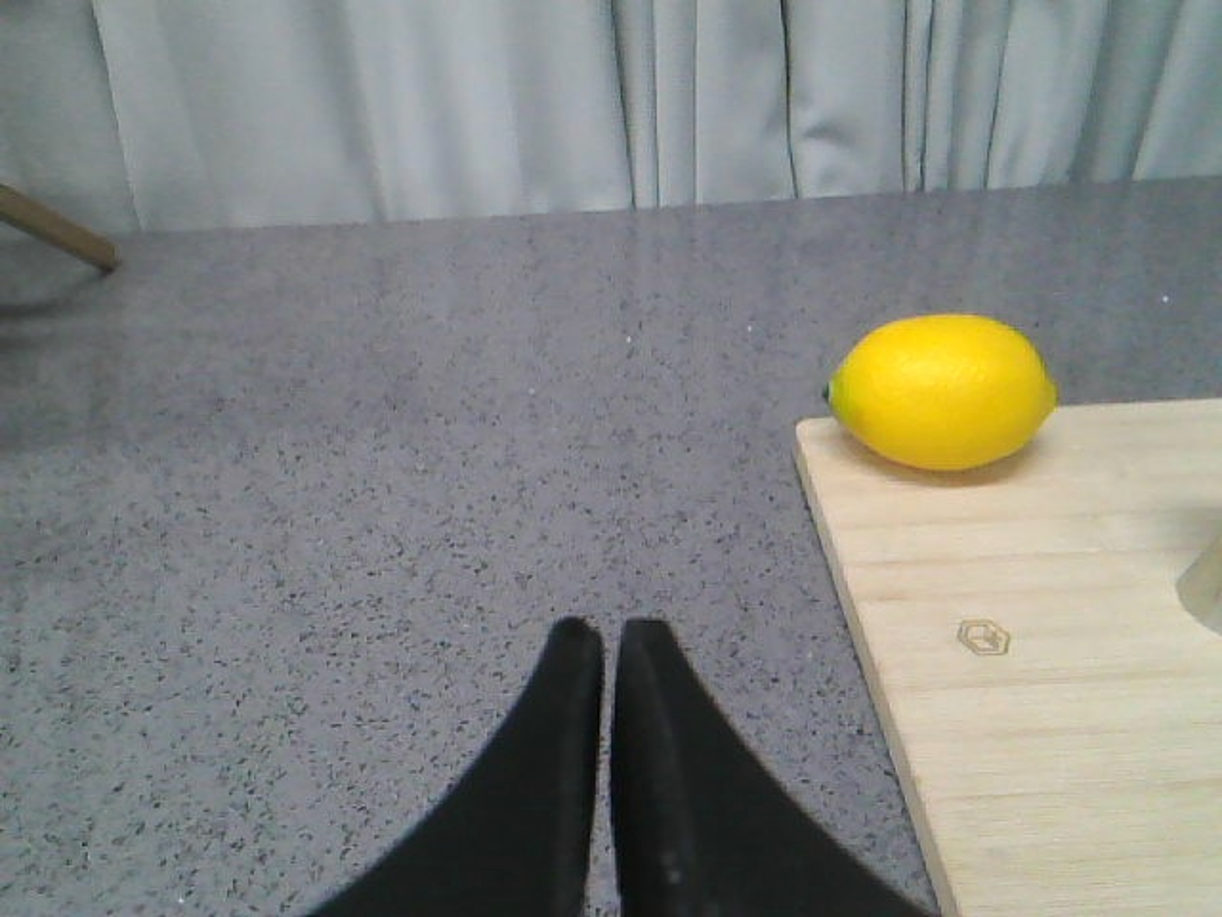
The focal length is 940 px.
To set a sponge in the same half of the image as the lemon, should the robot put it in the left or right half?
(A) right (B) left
A
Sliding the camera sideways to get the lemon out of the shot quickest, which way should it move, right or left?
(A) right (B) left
B
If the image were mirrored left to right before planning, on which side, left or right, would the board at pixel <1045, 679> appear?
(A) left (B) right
A
